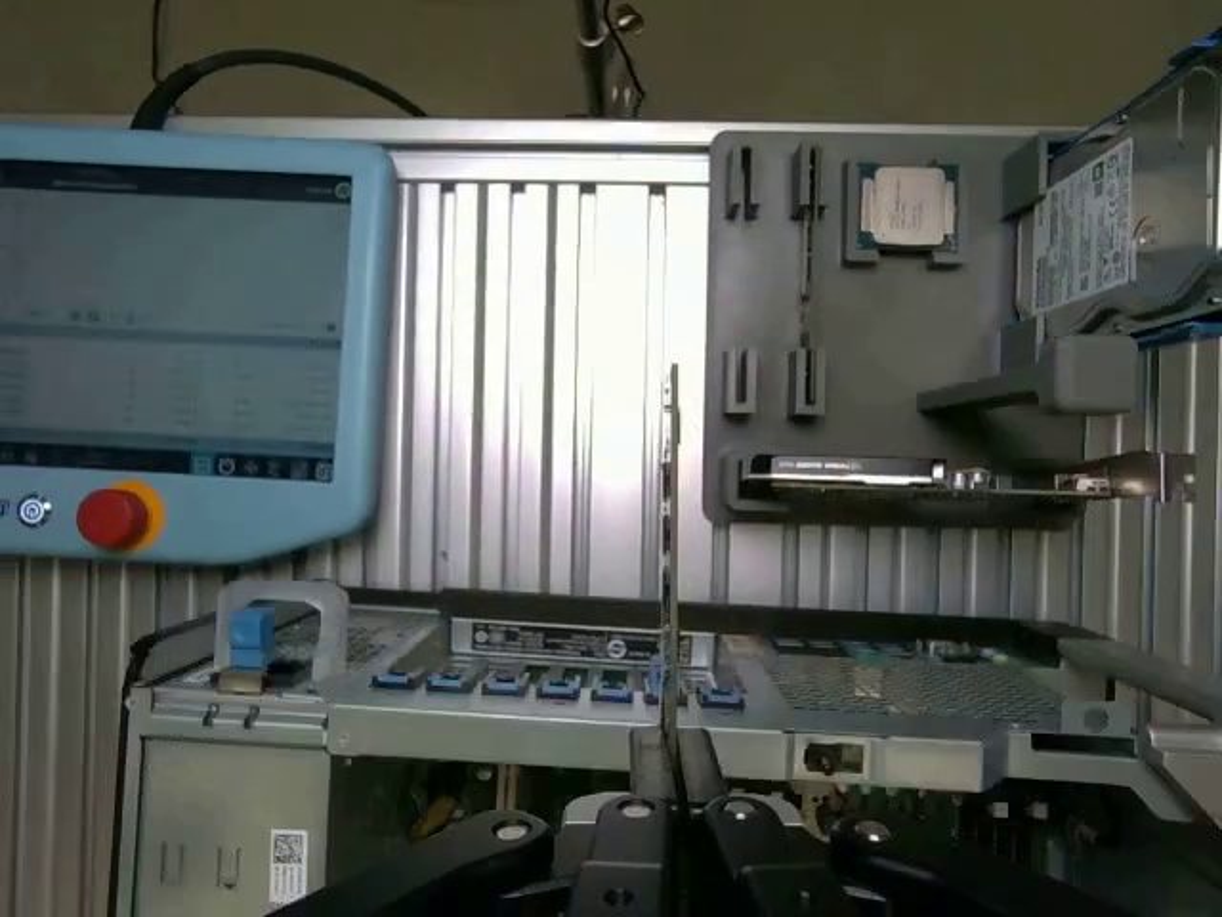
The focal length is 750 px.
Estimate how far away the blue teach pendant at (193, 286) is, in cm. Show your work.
Real span ≈ 22.8 cm
Endpoints: (183, 562), (199, 134)
Span in the image = sqrt((199 - 183)^2 + (562 - 134)^2) = 428 px
Distance from the camera = focal length * real span / span in the image = 750 * 22.8 / 428 = 40.0 cm
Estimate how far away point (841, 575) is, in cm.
42.3
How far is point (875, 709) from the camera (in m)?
0.28
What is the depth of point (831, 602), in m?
0.42
